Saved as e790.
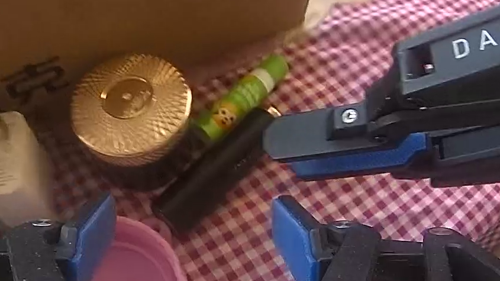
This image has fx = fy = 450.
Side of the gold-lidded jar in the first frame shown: left.
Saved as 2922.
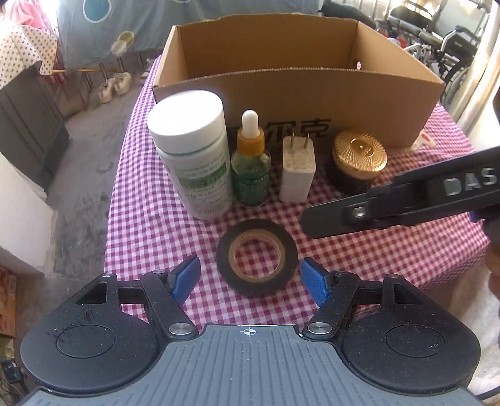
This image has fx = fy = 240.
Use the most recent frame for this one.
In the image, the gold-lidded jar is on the right.
